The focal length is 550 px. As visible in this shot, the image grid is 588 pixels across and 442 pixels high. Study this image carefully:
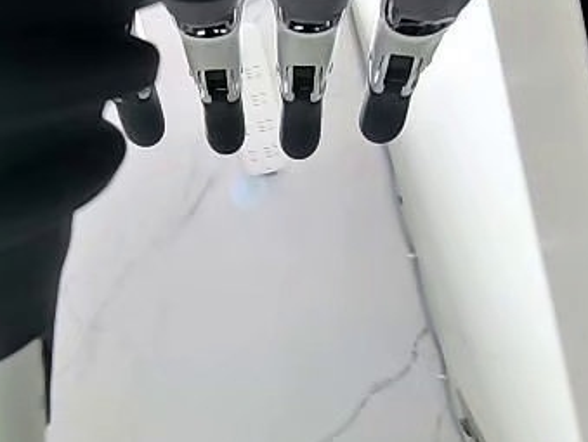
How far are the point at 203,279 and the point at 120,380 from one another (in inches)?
7.13

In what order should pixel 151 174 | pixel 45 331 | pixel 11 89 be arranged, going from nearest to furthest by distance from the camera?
pixel 11 89, pixel 45 331, pixel 151 174

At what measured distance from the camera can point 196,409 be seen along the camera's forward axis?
2.499 feet

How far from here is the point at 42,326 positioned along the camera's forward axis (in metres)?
0.07

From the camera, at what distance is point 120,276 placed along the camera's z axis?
0.73 meters

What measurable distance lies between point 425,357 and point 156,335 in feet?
1.25

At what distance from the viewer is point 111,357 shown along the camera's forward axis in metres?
0.74

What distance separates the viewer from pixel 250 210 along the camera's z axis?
0.75 meters

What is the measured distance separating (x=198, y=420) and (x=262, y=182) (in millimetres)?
344

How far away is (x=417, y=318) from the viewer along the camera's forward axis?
0.80 metres

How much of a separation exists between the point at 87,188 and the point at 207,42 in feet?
0.30

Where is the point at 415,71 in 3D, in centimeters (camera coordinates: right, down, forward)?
(3.3, -4.1, 15.3)

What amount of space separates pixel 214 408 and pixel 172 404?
0.06 metres

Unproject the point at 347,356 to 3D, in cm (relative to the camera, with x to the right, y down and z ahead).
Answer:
(7.4, 19.2, 78.5)

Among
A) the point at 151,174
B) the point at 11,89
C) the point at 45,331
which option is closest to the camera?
the point at 11,89

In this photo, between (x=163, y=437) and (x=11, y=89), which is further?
(x=163, y=437)

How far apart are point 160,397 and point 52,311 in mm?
738

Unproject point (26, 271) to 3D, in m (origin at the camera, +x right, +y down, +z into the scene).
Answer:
(-0.031, 0.006, 0.062)

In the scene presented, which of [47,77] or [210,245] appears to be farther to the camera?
[210,245]

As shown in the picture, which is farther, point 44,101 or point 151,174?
point 151,174

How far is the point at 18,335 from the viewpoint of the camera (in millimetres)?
64

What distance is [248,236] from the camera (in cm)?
75.0

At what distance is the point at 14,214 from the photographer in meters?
0.06
